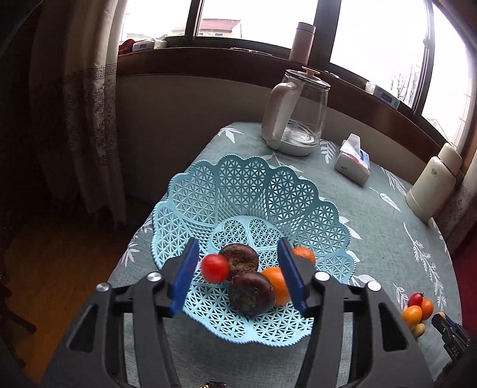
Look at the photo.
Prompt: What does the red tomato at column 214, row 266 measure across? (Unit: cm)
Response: 2.4 cm.

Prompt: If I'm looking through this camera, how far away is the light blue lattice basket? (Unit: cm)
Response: 24.3 cm.

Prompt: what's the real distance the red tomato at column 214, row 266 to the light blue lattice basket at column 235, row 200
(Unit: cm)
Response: 11.3 cm.

